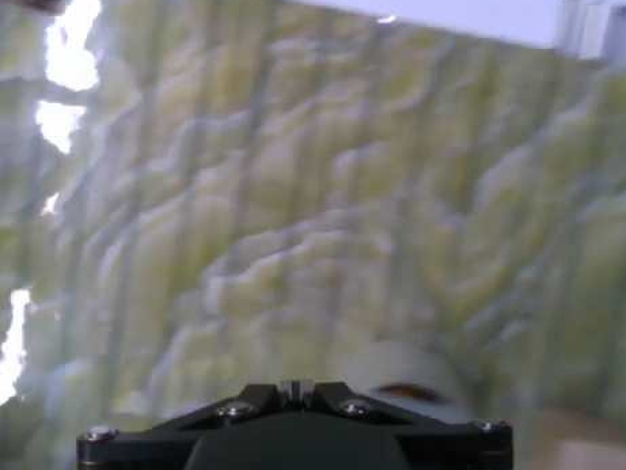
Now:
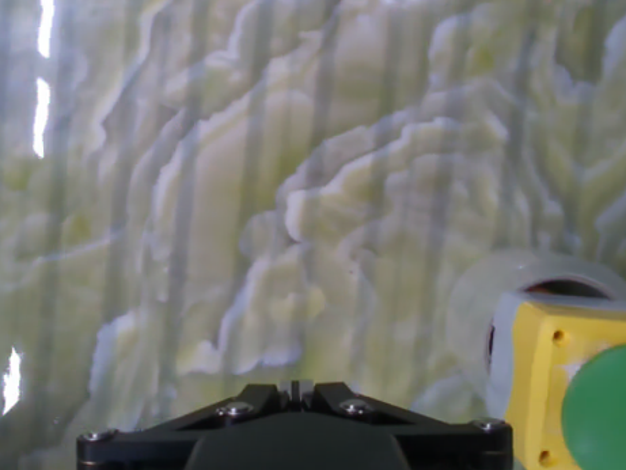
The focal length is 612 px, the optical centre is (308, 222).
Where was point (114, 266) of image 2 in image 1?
[66, 323]
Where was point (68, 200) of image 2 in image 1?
[32, 266]
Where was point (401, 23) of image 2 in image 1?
[309, 151]
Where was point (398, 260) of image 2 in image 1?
[295, 341]
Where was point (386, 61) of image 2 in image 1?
[296, 179]
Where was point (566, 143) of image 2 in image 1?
[442, 260]
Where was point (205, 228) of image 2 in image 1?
[140, 300]
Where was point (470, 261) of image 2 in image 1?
[355, 348]
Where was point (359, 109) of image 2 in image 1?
[271, 216]
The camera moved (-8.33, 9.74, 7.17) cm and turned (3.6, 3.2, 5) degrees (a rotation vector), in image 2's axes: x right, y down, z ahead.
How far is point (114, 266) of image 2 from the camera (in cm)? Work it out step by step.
In image 1: (66, 323)
Lens distortion: small
With the camera's turn undone = (66, 323) rotated by (-3.6, -3.2, -5) degrees = (34, 389)
Disparity in y = 389 − 266 = 123 px
Pixels from centre = 389 − 222 = 167 px
Depth = (focal length × move down − pixels from centre × move ahead) / disparity = (612 × 9.74 − 167 × 7.17) / 123 = (5960.88 − 1197.39) / 123 = 4763.49 / 123 = 38.7 cm
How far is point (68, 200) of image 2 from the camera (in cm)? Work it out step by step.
In image 1: (32, 266)
Lens distortion: small
With the camera's turn undone = (32, 266) rotated by (-3.6, -3.2, -5) degrees = (-6, 333)
Disparity in y = 333 − 200 = 133 px
Pixels from centre = 333 − 222 = 111 px
Depth = (focal length × move down − pixels from centre × move ahead) / disparity = (612 × 9.74 − 111 × 7.17) / 133 = (5960.88 − 795.87) / 133 = 5165.01 / 133 = 38.8 cm
